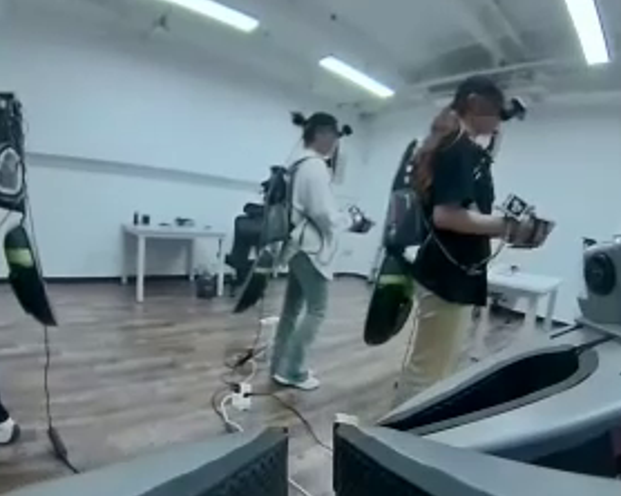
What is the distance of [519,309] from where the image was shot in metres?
4.275

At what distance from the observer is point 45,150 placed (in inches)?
124.49

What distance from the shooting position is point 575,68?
10.238 feet

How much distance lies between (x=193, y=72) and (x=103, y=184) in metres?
1.859

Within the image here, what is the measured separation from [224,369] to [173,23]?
12.995ft

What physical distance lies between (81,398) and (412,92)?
5124 mm

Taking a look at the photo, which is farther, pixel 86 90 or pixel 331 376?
pixel 86 90

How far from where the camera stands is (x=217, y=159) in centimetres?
453.7

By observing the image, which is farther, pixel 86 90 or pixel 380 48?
pixel 380 48

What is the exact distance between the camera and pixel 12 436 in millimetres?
977

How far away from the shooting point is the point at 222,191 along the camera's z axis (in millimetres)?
4712

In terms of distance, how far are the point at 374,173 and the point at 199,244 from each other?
3.247 metres

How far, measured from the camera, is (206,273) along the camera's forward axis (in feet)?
12.507

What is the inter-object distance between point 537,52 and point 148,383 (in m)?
5.164

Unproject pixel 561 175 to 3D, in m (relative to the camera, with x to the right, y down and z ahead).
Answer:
(3.182, -0.936, 3.731)

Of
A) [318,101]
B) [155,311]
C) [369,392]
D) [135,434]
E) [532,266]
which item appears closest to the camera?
[135,434]

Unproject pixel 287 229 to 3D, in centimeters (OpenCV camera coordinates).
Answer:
(-12.1, -9.9, 174.7)

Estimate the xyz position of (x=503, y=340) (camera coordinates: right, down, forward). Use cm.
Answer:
(197.3, 93.7, 314.4)

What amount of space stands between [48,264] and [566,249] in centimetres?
627.0

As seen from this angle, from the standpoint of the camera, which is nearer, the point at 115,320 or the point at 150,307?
the point at 115,320

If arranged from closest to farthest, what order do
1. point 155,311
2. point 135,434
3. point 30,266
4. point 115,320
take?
point 30,266, point 135,434, point 115,320, point 155,311

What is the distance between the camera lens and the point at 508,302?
14.268 ft

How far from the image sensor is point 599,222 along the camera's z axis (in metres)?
3.385
